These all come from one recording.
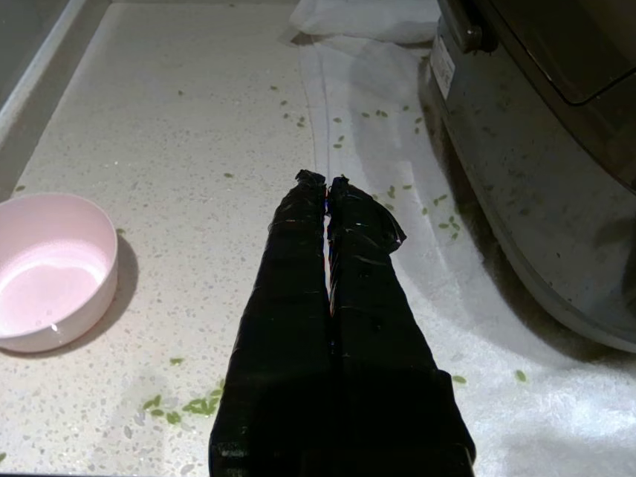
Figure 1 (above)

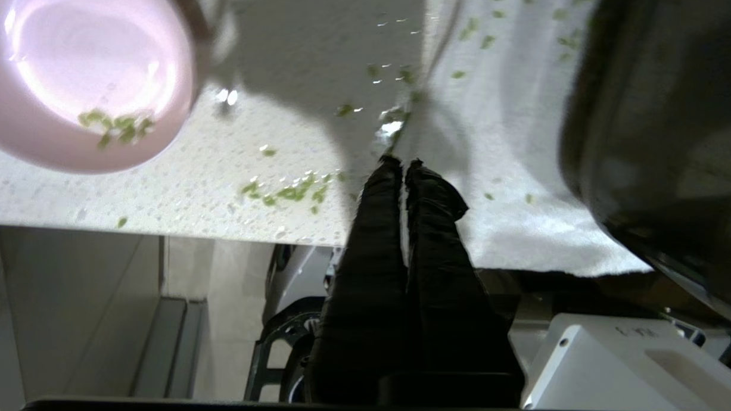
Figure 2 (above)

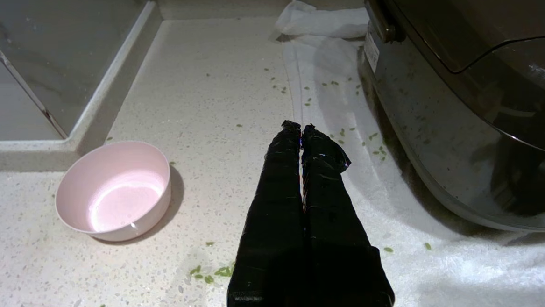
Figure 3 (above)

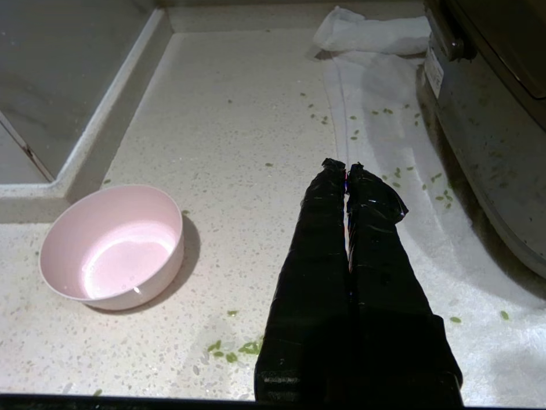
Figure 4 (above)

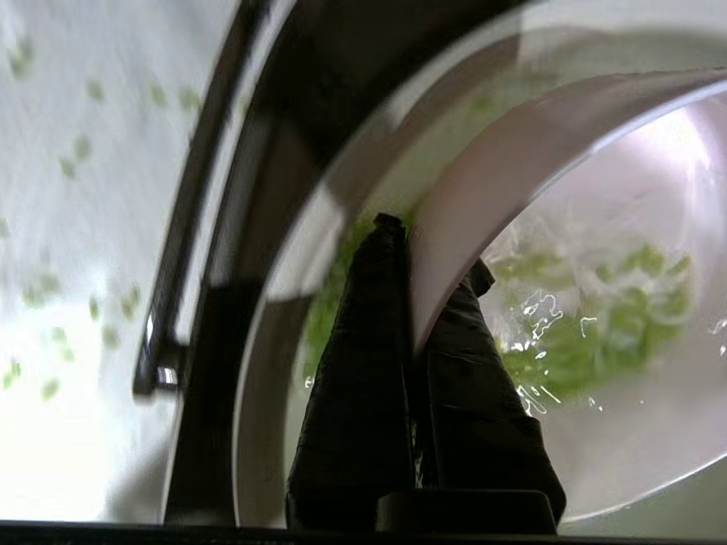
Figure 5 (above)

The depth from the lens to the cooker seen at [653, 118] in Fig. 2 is two hundred fifty-seven millimetres.
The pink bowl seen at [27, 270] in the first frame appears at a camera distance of three hundred twenty-nine millimetres.
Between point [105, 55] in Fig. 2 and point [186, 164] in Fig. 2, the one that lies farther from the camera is point [186, 164] in Fig. 2.
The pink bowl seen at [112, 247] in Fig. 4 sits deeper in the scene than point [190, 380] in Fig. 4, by sixty-four millimetres.
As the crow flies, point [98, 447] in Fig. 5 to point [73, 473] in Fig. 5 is eighteen millimetres.
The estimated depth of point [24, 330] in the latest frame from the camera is two hundred forty millimetres.
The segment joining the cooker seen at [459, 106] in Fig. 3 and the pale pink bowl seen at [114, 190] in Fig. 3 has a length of three hundred fifty-four millimetres.
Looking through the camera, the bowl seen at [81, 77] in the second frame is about two hundred thirty-six millimetres away.
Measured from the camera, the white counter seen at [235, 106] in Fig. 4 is four hundred fifty-seven millimetres away.
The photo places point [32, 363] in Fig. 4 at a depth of three hundred twenty-one millimetres.
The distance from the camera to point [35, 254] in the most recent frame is two hundred thirty-five millimetres.
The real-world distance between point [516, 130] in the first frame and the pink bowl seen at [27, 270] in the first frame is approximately three hundred thirty-nine millimetres.
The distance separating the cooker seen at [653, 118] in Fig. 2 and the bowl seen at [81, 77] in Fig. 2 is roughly three hundred sixty-eight millimetres.
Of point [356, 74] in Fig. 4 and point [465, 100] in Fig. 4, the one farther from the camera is point [356, 74] in Fig. 4.
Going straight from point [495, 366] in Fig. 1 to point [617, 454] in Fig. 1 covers seventy-six millimetres.
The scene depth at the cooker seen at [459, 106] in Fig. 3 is two hundred forty millimetres.
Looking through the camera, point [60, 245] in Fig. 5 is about two hundred thirty-seven millimetres away.
